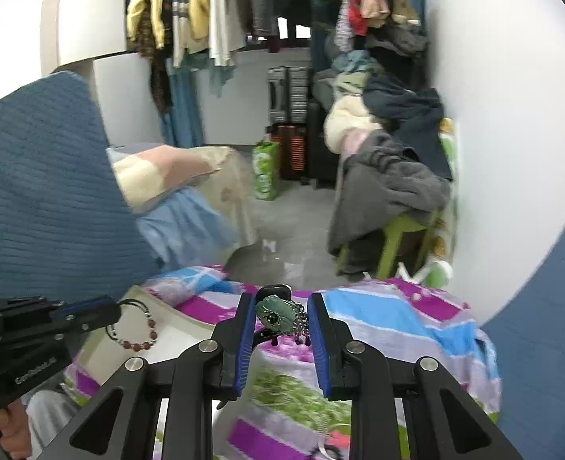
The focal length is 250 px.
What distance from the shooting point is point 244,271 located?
44.95 inches

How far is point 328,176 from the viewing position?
1.637 meters

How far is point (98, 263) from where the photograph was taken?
1.215ft

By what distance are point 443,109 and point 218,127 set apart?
2.162 m

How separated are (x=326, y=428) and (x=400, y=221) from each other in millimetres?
588

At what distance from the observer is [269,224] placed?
56.16 inches

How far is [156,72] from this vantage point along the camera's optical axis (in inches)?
51.08

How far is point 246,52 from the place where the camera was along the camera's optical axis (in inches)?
69.49

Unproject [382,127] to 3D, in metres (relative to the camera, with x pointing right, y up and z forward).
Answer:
(0.441, 0.455, 0.954)

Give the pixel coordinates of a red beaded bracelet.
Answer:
[141, 332]

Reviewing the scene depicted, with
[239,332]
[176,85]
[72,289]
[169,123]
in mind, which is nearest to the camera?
[239,332]

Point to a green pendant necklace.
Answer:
(276, 310)

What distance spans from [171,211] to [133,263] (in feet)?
0.584

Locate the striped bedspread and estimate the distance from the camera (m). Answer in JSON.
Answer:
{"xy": [380, 322], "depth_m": 0.410}

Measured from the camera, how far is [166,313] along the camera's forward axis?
0.375m

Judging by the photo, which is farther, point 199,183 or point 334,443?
point 199,183

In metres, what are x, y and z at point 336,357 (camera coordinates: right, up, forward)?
(0.018, -0.041, 0.072)

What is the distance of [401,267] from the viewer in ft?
2.310

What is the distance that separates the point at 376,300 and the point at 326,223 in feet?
3.261

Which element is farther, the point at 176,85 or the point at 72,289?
the point at 176,85
